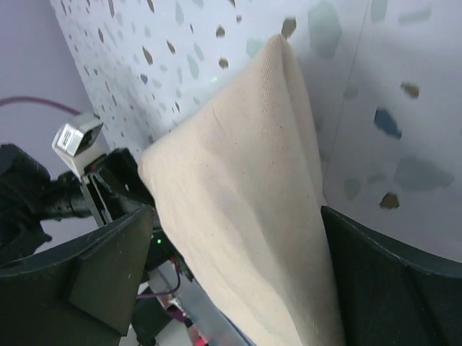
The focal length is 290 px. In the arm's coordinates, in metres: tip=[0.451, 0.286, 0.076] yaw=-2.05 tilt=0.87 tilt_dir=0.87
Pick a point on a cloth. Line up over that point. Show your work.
Cloth: pixel (275, 264)
Spot straight below the gripper: (308, 164)
Offset right in the picture ≈ 0.039 m (measured parallel to the ground, though from here the point appears left of the landing spot)
Offset up in the picture ≈ 0.009 m (measured parallel to the ground, though from here the point appears below the landing spot)
Picture right, in the arm's axes = (cos(yaw), sin(yaw)) = (cos(-2.05), sin(-2.05)) = (-0.461, -0.887)
Picture up, in the arm's axes = (-sin(yaw), cos(yaw)) = (0.887, -0.461)
Move = offset right * picture right + offset up * picture up = 0.039 * (-0.461, -0.887) + 0.009 * (0.887, -0.461) = (-0.010, -0.039) m
Goal = tip + move = (0.451, 0.286) + (-0.010, -0.039) = (0.441, 0.247) m
Length of the move = sqrt((-0.010)^2 + (-0.039)^2) = 0.040 m
Lined up before moving (within 0.02 m)? 0.040 >= 0.02, so no
